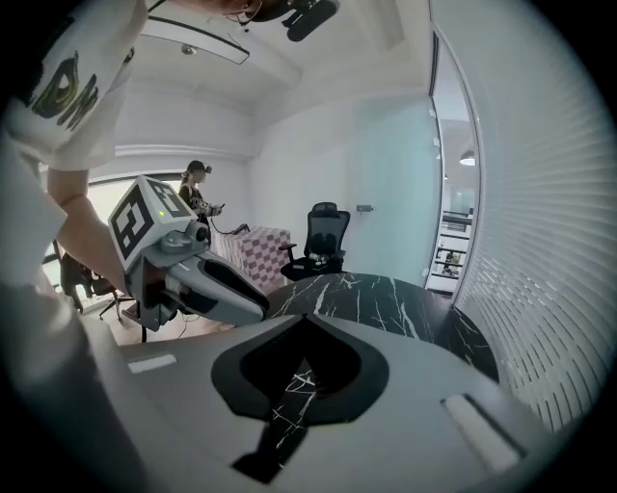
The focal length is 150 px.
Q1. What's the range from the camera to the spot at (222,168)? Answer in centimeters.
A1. about 237.2 cm

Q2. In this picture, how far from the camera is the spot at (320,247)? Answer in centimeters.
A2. about 171.0 cm

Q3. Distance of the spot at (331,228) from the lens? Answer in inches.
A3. about 64.3 in

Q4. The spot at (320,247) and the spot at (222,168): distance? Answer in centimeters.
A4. about 241.4 cm

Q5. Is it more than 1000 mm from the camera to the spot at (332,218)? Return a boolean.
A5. true

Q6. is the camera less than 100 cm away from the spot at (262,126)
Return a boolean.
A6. false

